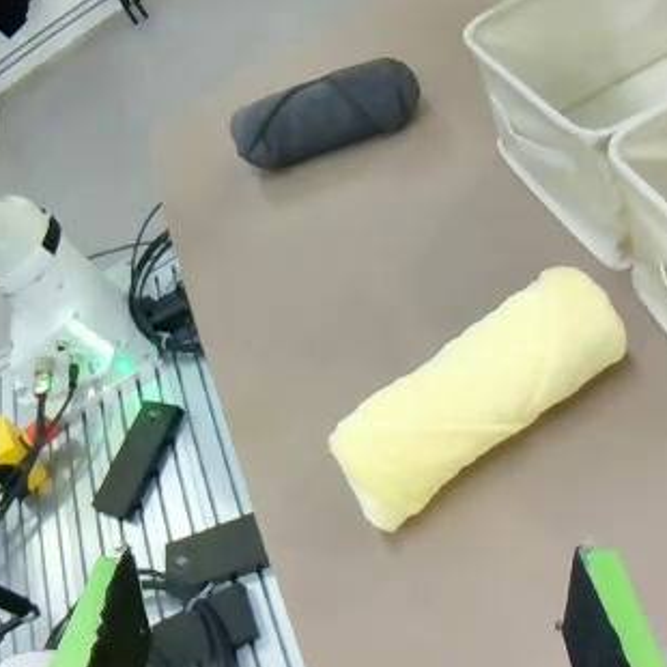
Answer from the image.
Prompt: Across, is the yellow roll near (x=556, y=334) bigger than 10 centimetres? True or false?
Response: false

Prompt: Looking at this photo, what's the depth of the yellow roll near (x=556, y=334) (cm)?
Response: 51.3 centimetres, roughly.

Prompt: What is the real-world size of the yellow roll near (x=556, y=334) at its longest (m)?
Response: About 0.218 metres.

